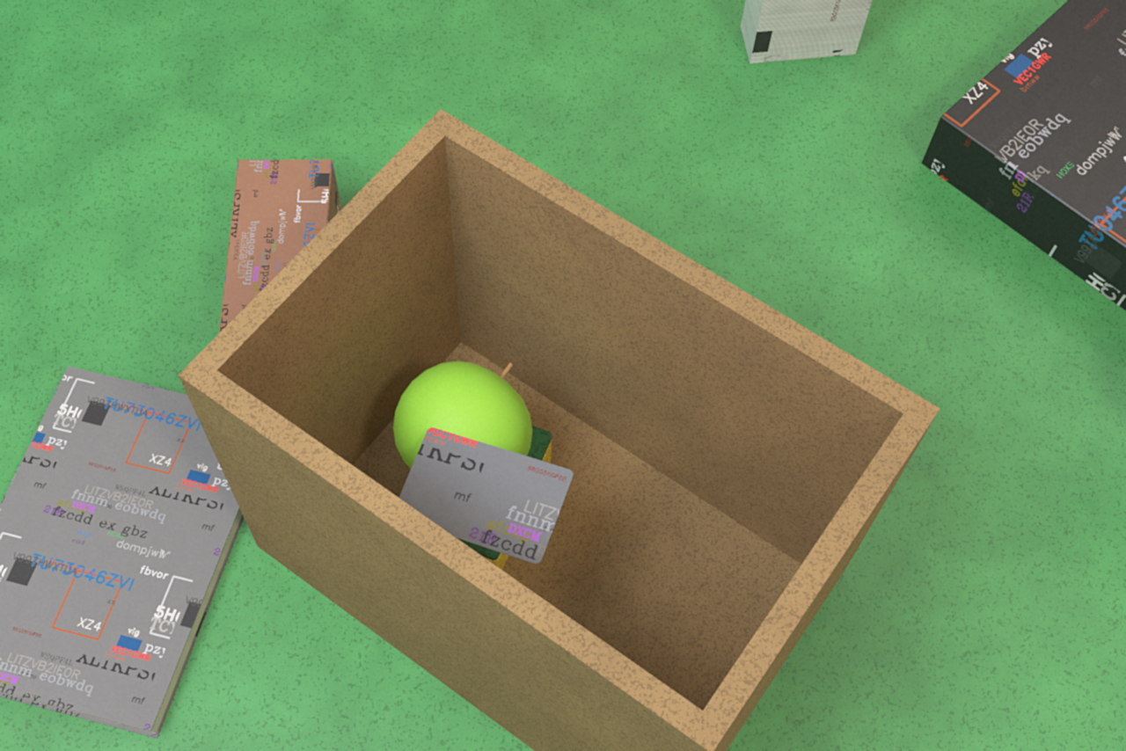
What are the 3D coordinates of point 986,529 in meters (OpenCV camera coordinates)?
(0.265, 0.097, 0.857)

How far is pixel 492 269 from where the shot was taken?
2.625ft

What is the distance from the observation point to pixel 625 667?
0.584 meters

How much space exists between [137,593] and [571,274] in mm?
320

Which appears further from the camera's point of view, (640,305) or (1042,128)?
(1042,128)

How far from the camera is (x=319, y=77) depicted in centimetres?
101.6

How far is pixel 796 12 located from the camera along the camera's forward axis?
39.00 inches

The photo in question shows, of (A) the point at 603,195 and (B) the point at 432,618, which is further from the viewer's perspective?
(A) the point at 603,195

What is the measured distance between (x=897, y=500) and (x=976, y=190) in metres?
0.248

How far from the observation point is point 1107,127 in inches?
37.19

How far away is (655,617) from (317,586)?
20.4 cm

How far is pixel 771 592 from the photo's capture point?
831 millimetres

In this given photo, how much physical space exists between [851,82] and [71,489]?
62.3 cm

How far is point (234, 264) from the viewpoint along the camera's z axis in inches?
33.05

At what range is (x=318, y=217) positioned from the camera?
858 millimetres

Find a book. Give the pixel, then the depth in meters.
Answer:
[110, 552], 0.817 meters

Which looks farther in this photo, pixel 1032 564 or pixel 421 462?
pixel 1032 564

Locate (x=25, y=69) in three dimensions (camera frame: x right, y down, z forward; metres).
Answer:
(-0.398, -0.227, 1.013)
